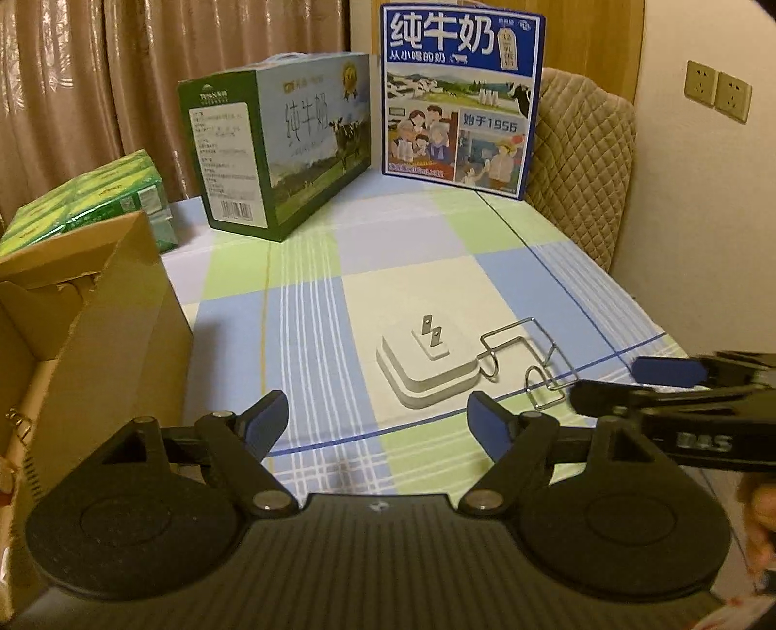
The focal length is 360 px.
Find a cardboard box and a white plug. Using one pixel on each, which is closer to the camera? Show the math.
Cardboard box: pixel (279, 132), depth ~ 34.4 cm
White plug: pixel (427, 359), depth ~ 24.4 cm
Compare the depths: 24.4 < 34.4
Answer: white plug
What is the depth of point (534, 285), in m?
0.348
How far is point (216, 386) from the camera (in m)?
0.257
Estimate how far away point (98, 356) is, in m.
0.137
